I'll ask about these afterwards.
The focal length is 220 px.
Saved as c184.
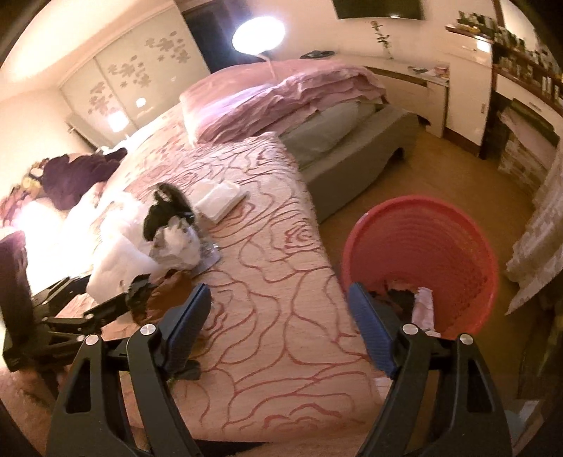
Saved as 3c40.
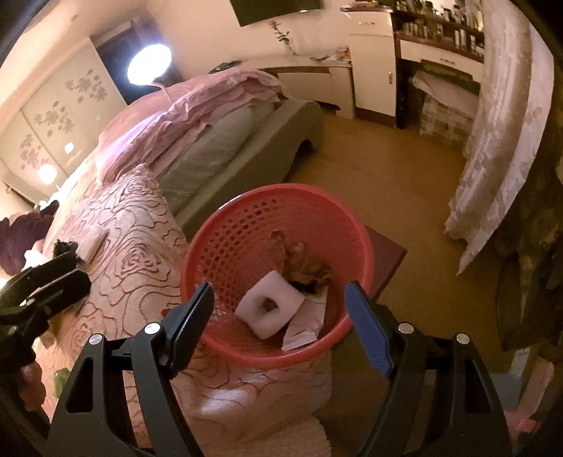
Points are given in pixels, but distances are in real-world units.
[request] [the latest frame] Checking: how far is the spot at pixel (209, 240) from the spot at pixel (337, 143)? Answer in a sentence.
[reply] From the spot at pixel (209, 240) to the spot at pixel (337, 143) it is 1107 mm.
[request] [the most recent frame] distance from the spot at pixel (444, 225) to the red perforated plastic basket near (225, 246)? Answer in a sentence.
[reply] Measured point to point, the spot at pixel (444, 225) and the red perforated plastic basket near (225, 246) are 858 mm apart.
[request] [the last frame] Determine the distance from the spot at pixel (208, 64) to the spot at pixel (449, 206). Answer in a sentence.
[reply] The distance of the spot at pixel (208, 64) from the spot at pixel (449, 206) is about 3107 mm.
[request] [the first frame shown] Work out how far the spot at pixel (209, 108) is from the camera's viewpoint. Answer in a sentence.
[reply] The camera sees the spot at pixel (209, 108) at a depth of 702 mm.
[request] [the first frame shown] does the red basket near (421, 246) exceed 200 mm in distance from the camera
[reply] yes
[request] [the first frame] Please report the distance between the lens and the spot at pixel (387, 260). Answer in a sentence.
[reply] From the lens, the spot at pixel (387, 260) is about 297 mm away.
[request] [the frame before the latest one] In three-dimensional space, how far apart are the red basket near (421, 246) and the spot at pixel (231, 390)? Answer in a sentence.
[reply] As the crow flies, the red basket near (421, 246) to the spot at pixel (231, 390) is 312 mm.
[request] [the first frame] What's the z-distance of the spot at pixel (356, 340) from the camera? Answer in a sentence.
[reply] By my estimate, the spot at pixel (356, 340) is 147 mm from the camera.
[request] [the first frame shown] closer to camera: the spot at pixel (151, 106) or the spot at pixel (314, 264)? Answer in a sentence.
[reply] Weighing the spot at pixel (151, 106) against the spot at pixel (314, 264) for camera distance, the nearer is the spot at pixel (314, 264).
